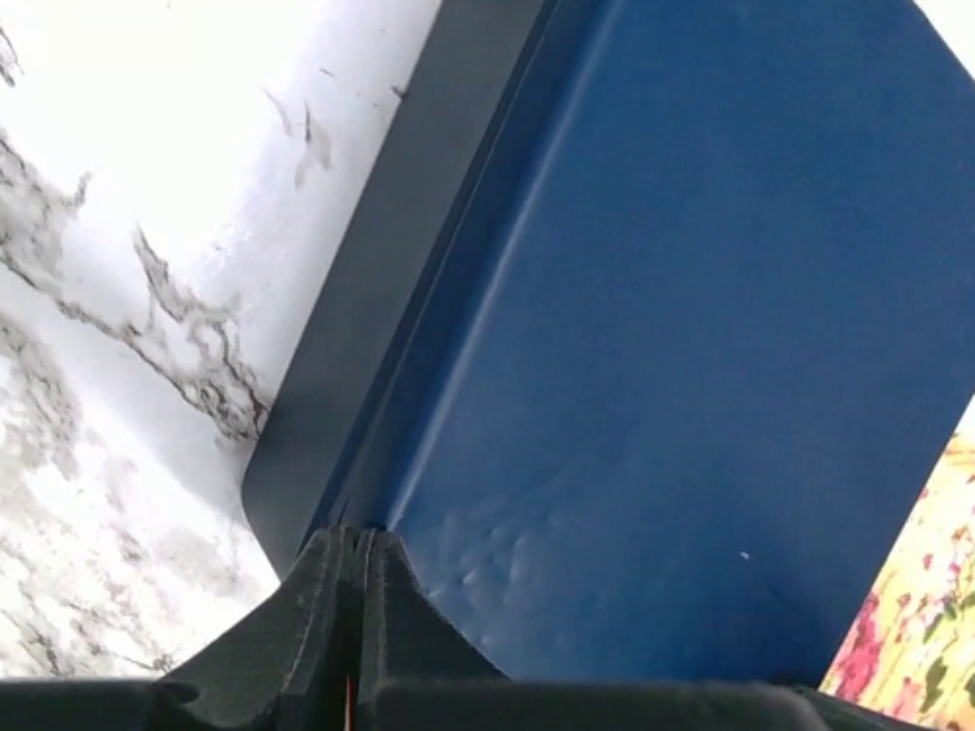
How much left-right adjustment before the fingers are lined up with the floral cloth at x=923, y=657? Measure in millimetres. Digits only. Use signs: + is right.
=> 277
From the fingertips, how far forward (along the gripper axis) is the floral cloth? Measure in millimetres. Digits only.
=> 86
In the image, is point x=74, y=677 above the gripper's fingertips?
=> no
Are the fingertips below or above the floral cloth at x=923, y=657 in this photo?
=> above
